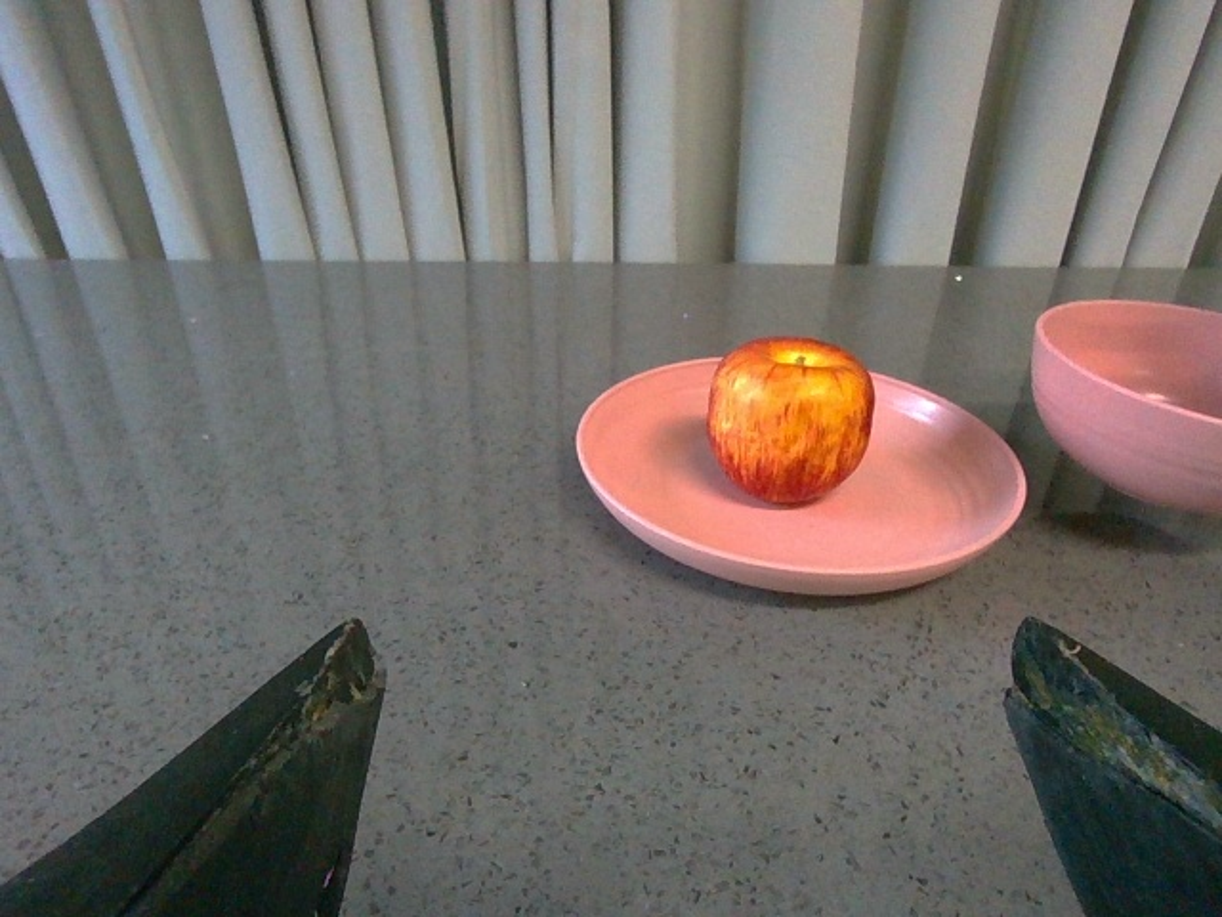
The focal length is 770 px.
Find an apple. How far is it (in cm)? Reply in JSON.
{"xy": [791, 400], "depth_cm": 30.2}
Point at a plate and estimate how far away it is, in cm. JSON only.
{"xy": [936, 491], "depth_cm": 34.5}
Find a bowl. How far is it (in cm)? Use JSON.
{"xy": [1148, 444], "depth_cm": 27.5}
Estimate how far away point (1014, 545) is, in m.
0.327
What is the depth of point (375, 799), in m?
0.214
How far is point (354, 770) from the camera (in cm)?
9.1
